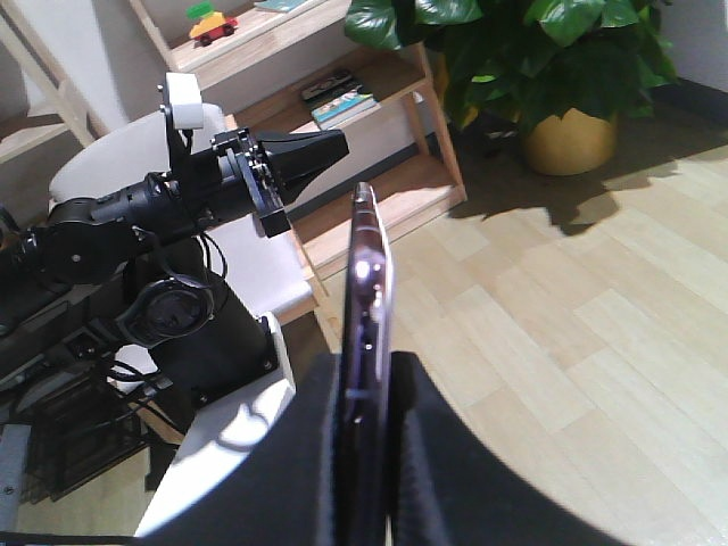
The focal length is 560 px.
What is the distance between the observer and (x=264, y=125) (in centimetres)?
177.4

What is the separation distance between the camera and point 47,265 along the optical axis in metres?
0.43

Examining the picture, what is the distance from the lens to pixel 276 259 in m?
1.29

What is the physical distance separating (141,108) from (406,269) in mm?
957

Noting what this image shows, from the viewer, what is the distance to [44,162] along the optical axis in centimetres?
175.0

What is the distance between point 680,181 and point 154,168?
1.48m

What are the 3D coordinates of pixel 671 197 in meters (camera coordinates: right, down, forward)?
(0.888, -0.175, 1.640)

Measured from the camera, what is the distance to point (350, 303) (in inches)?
4.41

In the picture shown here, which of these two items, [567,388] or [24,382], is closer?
[24,382]

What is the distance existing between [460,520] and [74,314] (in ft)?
1.53

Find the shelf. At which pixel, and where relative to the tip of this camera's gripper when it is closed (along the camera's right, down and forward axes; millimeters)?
[398, 193], offset (121, -258, 1890)

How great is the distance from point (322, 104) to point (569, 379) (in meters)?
1.05

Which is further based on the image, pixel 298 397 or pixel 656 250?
pixel 656 250

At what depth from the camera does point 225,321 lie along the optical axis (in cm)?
55.3

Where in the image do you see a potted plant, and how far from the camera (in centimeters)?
[569, 137], 174.1 centimeters

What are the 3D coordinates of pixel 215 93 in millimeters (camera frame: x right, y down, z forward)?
(-471, -516, 1771)

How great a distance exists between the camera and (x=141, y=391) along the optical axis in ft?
2.25

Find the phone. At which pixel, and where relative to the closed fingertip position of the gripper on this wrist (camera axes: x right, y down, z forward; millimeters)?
(366, 286), offset (0, -24, -6)

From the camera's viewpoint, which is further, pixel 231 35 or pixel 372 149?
pixel 372 149

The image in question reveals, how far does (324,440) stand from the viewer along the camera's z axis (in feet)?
0.27
